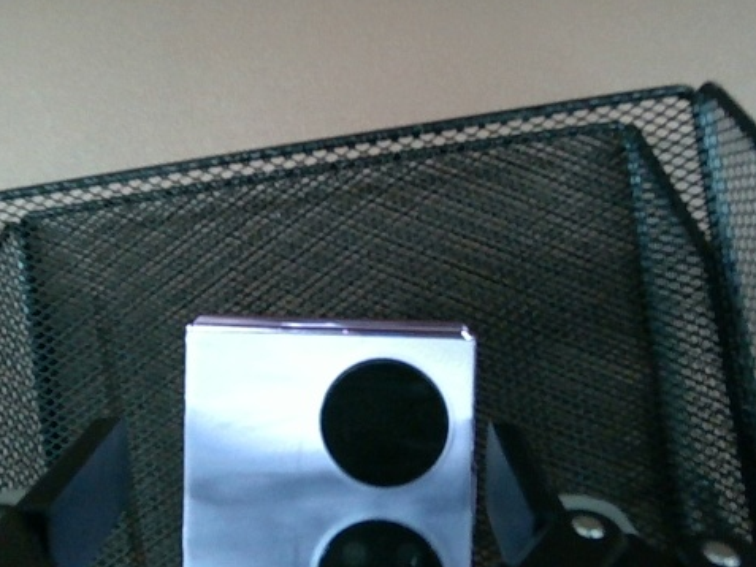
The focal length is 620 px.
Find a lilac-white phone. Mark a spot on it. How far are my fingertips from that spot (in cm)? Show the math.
Where the fingertips would meet: pixel (312, 437), depth: about 16.4 cm
Lilac-white phone: pixel (325, 468), depth: about 14.9 cm
Forward = object depth - fingertip depth = 14.9 - 16.4 = -1.5 cm
Right of the fingertips: about 0.4 cm
Down from the fingertips: about 0.2 cm
Distance = sqrt(forward^2 + right^2 + down^2) = sqrt((-1.5)^2 + 0.4^2 + 0.2^2) = 1.6 cm
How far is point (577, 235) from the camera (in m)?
0.231
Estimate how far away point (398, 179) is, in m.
0.238
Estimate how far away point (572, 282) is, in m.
0.230
